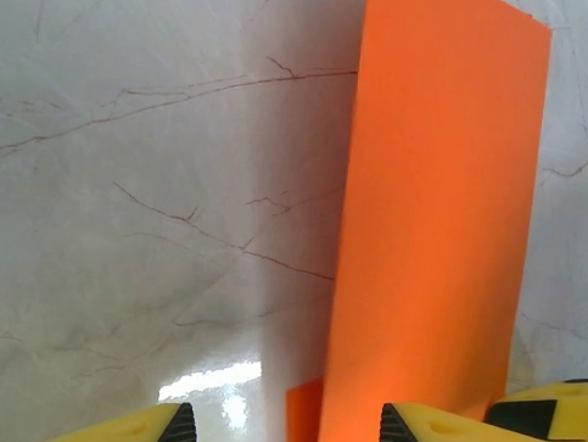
Of the table at (84, 196) and point (369, 50), the lower depth value goes to the table at (84, 196).
Of point (339, 102) and point (553, 5), the lower depth value goes to point (339, 102).
Of point (536, 296) and point (48, 275), the lower depth value goes to point (48, 275).
Of point (105, 177) and point (391, 108), the lower depth value goes to point (105, 177).
As the crow flies, the table at (84, 196) to point (553, 5) is 6.0 in.
A string stretched from point (369, 50) to point (536, 296) would measure 4.6 in.
